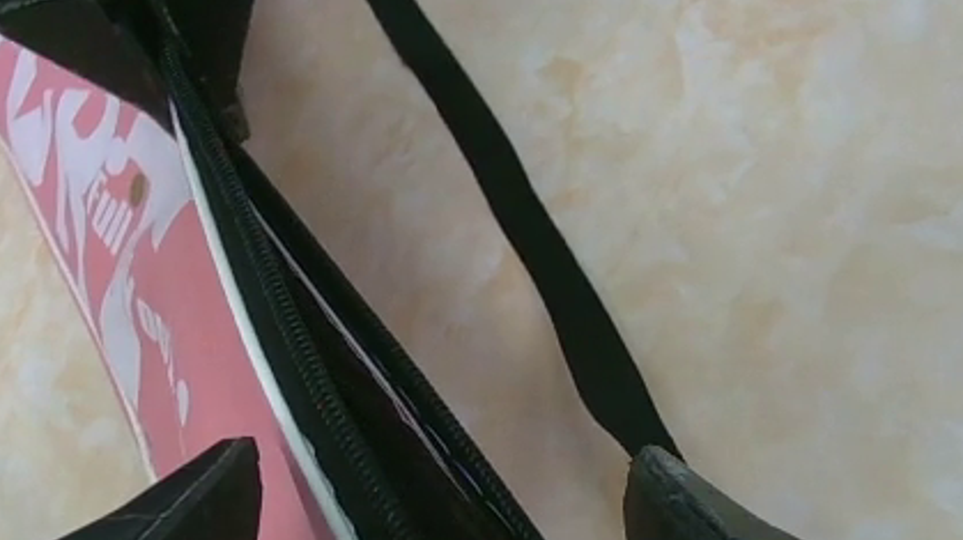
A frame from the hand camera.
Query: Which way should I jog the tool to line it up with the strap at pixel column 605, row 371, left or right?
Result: right
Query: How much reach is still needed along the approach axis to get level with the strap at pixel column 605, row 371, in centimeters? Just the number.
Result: 10.4
